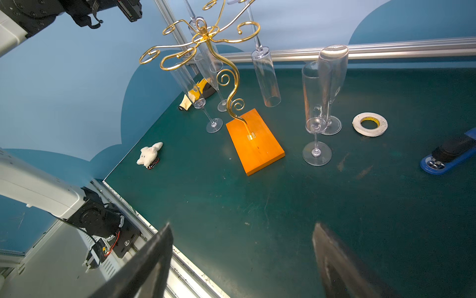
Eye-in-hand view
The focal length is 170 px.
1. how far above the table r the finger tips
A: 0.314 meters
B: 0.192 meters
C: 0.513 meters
A: 0.314 meters
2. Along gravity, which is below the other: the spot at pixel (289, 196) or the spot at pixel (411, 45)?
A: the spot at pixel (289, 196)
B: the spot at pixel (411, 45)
A: the spot at pixel (289, 196)
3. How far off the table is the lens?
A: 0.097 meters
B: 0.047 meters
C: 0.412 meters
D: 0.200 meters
C: 0.412 meters
